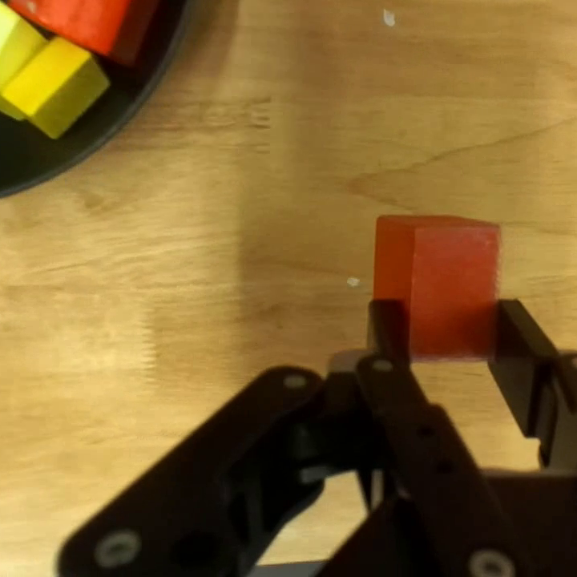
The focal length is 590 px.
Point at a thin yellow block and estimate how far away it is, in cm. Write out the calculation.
Pixel: (53, 90)
Opposite edges: (28, 116), (90, 53)
Size in pixels = sqrt((90 - 28)**2 + (116 - 53)**2) = 88 px
Actual size ~ 2.7 cm
Depth = focal length * actual size / size in pixels = 590 * 2.7 / 88 = 18.1 cm
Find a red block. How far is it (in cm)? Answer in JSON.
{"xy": [437, 251], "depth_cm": 15.5}
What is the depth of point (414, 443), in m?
0.093
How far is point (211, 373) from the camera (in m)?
0.260
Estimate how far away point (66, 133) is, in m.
0.196
